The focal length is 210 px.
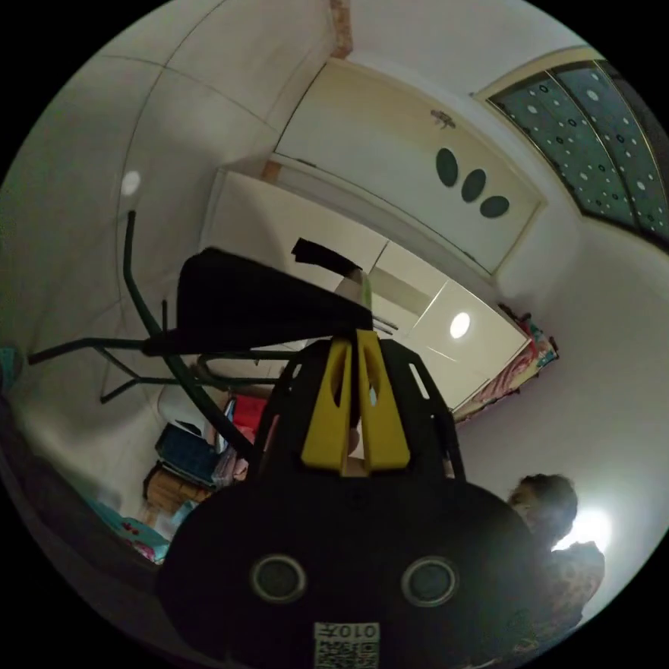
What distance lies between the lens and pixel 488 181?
1.339 meters

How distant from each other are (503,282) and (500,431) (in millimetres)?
1825

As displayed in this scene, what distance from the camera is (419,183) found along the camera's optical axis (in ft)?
5.087

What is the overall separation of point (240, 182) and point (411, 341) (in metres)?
1.729

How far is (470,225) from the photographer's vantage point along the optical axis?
1658mm

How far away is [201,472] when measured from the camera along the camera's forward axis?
1640 mm

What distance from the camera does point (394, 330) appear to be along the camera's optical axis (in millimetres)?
1642

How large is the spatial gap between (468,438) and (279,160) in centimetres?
405.6

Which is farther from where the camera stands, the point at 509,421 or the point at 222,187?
the point at 509,421

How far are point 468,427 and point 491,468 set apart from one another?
0.715 meters

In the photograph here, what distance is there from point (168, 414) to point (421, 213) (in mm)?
3120

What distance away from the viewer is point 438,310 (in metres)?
1.476

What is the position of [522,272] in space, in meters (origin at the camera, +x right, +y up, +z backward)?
(2.045, 0.688, -1.716)

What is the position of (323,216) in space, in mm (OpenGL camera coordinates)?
(-73, 727, -1206)

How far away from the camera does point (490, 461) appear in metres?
1.975

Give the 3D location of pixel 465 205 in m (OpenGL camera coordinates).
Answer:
(1.221, 1.229, -1.555)

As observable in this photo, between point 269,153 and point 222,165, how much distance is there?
69.0cm

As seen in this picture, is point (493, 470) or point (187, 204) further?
point (493, 470)

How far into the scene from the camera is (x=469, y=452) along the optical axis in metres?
2.336

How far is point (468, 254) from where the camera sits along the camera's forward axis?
183.6cm
